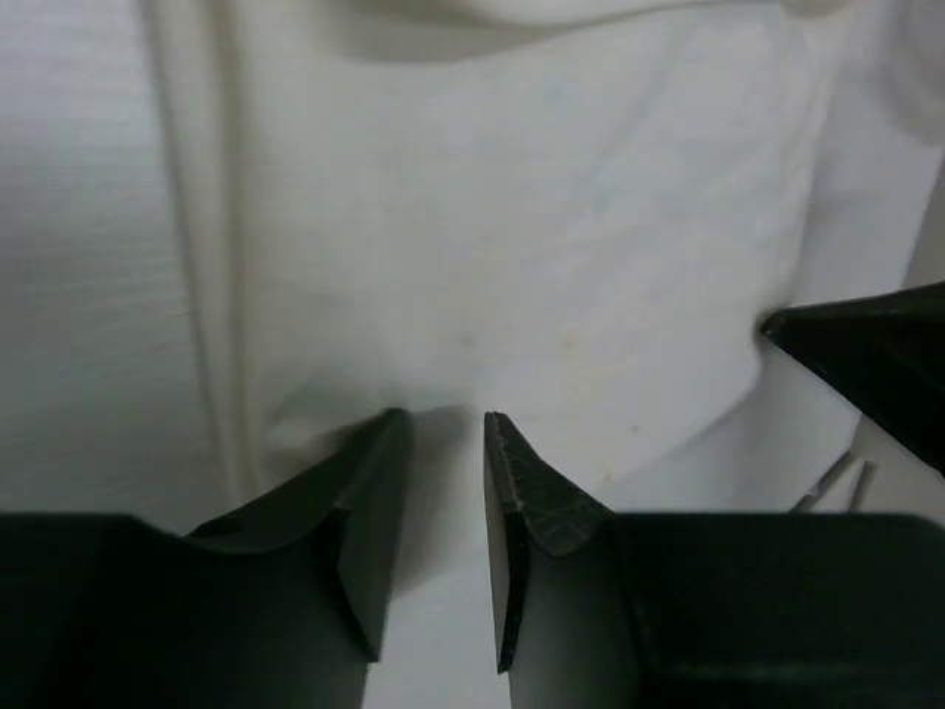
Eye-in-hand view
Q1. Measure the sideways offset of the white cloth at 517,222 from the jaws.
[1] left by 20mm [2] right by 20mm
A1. 2

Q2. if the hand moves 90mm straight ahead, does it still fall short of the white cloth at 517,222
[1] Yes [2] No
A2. 2

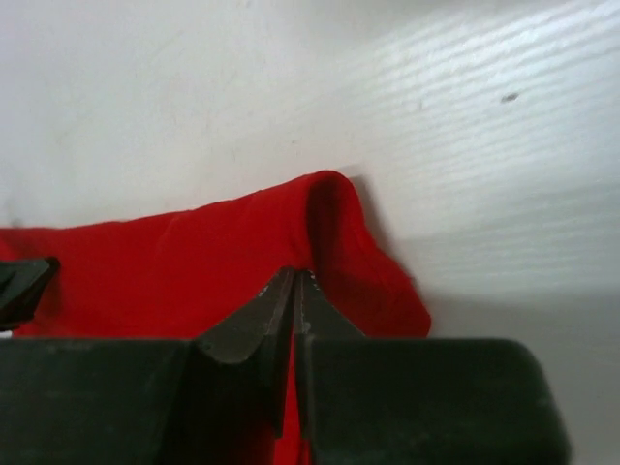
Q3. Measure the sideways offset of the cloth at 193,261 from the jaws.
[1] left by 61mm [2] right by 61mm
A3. 1

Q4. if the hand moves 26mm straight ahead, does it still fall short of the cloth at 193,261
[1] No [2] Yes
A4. 2

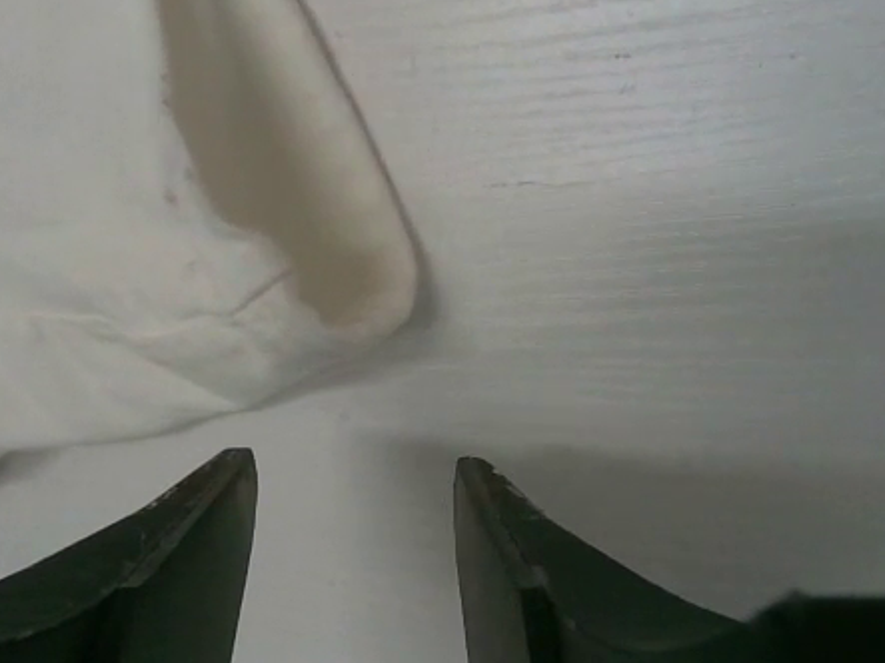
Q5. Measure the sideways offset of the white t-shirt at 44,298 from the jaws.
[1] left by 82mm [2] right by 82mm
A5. 1

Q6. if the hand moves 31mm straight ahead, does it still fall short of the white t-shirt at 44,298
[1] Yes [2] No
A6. 1

